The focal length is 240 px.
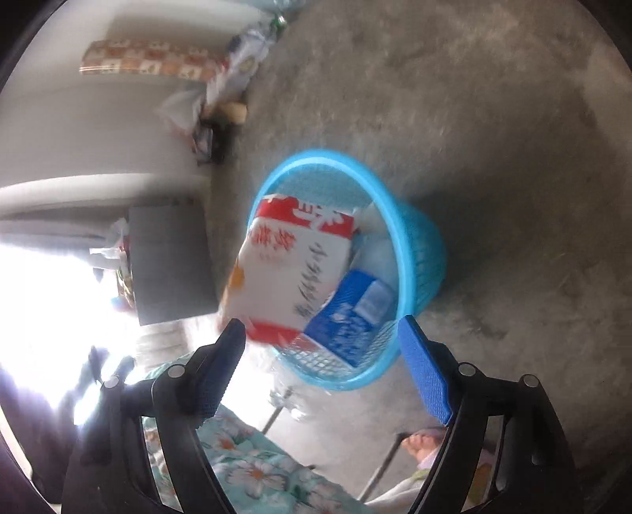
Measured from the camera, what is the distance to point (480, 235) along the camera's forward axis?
32.1 cm

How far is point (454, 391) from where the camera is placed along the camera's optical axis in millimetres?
69

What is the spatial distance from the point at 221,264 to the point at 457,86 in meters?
1.111

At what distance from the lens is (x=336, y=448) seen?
0.618 m

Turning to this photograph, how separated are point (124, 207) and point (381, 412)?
5.160 feet

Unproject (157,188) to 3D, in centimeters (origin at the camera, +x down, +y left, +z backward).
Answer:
(-38.5, 86.9, -103.2)

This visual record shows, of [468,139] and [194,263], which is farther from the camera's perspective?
[194,263]

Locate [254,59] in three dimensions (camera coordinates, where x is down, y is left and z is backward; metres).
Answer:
(-0.809, 0.272, -0.700)

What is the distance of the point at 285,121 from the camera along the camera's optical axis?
0.640m

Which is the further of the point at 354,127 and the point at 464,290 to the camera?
the point at 354,127

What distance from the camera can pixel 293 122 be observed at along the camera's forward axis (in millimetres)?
611

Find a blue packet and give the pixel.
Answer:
[352,316]

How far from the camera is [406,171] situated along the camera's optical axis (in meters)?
0.404

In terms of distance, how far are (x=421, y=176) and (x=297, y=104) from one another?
44.7 centimetres

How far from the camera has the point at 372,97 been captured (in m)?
0.431

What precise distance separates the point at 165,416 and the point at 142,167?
1.257 m

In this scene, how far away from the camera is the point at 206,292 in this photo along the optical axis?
1.103m
